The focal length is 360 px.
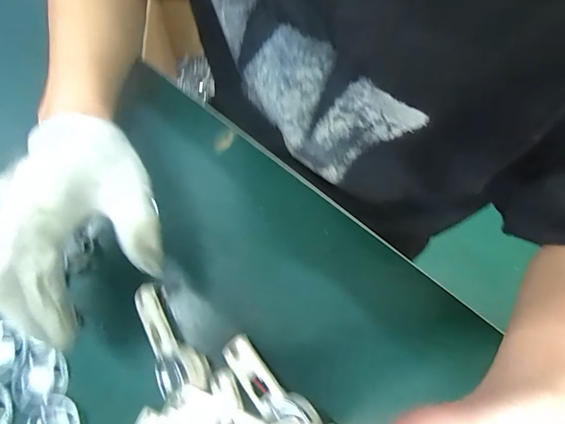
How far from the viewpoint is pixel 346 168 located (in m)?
0.34

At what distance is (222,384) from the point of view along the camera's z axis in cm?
27.2

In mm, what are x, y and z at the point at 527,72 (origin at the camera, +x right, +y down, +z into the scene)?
(125, -71, 189)

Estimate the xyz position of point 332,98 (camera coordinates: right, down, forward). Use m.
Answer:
(0.042, -0.096, 0.308)

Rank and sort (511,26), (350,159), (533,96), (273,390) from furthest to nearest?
(350,159) → (273,390) → (533,96) → (511,26)

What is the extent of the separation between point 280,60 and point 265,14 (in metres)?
0.04

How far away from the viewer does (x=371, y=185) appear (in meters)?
0.35

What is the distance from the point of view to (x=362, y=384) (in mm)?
300

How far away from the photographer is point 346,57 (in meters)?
0.27

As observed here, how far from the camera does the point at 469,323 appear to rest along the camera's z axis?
1.030ft

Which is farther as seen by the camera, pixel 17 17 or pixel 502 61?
pixel 17 17

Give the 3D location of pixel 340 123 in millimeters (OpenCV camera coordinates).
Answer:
(51, -79, 321)

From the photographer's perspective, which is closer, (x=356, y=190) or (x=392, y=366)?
(x=392, y=366)

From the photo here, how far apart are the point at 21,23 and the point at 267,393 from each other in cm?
75.3

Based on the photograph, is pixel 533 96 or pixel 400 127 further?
pixel 400 127

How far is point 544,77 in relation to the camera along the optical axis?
0.609ft

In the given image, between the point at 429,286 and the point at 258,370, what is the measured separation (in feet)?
0.55

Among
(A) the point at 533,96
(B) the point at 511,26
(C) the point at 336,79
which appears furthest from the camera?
(C) the point at 336,79

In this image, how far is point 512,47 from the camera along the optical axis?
0.18m

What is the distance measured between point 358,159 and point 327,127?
45 millimetres

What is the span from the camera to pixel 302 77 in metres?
0.29

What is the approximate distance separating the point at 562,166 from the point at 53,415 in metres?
0.39

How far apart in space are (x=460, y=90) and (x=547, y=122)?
49 mm
